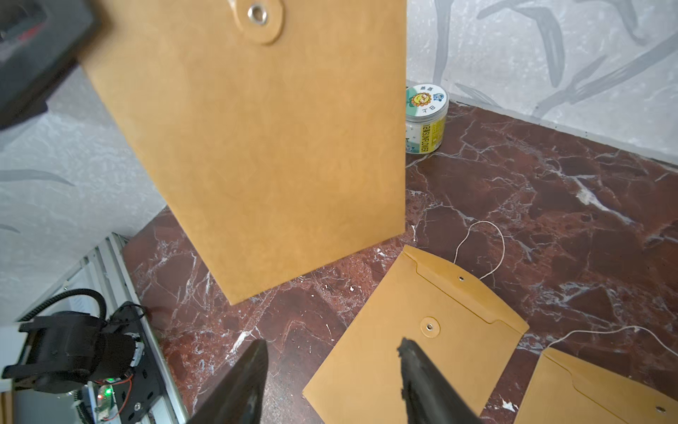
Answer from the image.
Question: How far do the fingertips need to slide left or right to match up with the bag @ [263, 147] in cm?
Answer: Estimate: 4.3cm to the left.

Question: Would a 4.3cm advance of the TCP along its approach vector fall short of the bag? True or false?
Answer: true

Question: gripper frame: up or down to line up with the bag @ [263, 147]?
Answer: The gripper should go up.

